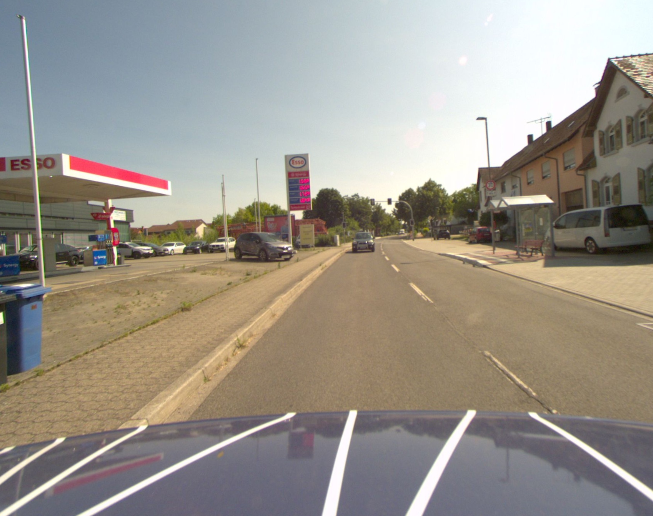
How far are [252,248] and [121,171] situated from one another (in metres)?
7.03

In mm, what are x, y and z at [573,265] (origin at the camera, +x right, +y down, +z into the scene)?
(8583, 264, 11470)

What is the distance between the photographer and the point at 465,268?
14.0 m

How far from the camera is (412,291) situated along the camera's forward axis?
9.30 meters

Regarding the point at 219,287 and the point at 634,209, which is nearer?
the point at 219,287

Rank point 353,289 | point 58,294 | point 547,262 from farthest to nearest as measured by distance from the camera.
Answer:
point 547,262 > point 58,294 > point 353,289

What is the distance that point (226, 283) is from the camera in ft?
37.6

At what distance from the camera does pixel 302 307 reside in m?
8.14

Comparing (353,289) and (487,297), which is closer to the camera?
(487,297)

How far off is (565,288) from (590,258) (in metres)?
6.16

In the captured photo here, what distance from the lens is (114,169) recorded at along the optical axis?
16.3 meters

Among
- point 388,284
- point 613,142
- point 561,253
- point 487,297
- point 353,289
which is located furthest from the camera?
point 613,142

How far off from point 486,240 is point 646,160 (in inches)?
660

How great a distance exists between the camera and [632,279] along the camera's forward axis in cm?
847

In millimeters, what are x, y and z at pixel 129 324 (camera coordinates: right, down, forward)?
(-3515, 1175, 6741)

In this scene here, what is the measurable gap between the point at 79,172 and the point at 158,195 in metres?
6.43

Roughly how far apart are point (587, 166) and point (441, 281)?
620 inches

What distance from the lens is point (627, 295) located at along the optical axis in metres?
7.05

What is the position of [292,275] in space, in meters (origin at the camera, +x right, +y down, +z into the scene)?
(-1.22, 0.63, 13.57)

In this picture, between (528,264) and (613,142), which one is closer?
(528,264)

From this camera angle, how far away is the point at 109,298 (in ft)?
31.2

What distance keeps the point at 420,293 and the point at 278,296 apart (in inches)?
143

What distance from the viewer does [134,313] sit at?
7539 millimetres
